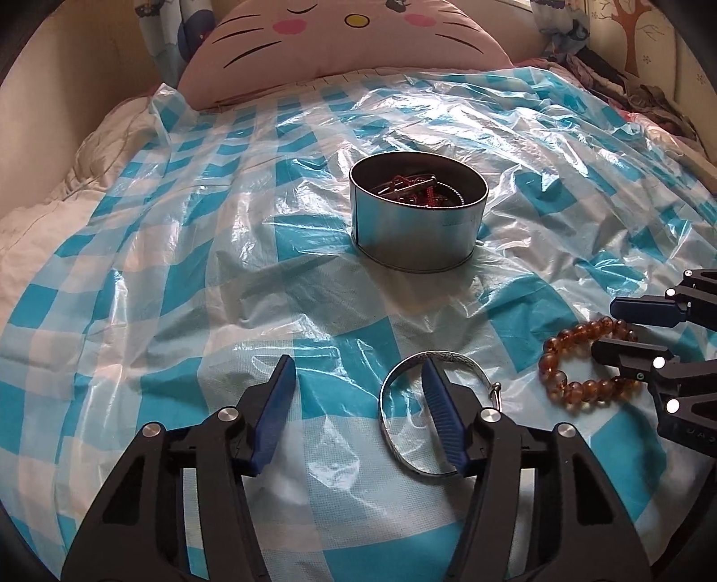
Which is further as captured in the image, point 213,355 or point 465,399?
point 213,355

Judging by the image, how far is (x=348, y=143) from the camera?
29.7 cm

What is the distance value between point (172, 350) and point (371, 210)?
15.5 cm

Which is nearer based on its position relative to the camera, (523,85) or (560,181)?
(560,181)

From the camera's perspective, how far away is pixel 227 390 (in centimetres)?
11.7

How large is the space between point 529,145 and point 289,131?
14.04 inches

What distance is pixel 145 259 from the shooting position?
203 mm

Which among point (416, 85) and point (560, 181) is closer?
point (560, 181)

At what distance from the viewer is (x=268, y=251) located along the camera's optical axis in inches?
7.13

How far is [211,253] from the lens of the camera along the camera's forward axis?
189 mm

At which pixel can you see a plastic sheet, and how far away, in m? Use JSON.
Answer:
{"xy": [313, 286], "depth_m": 0.167}

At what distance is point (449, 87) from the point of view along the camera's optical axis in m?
0.508

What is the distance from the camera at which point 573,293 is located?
14.4 cm

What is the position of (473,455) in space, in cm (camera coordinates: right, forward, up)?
(3.3, 6.3, -4.6)

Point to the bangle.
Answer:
(403, 381)

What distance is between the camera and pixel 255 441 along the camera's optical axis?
0.069 metres

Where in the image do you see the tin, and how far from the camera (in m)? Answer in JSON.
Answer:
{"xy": [416, 233], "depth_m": 0.158}

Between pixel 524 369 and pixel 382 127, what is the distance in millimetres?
343

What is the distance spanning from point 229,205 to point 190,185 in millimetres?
122

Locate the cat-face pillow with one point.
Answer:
(345, 45)

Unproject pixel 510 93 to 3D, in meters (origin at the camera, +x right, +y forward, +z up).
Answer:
(0.379, 0.466, 0.487)
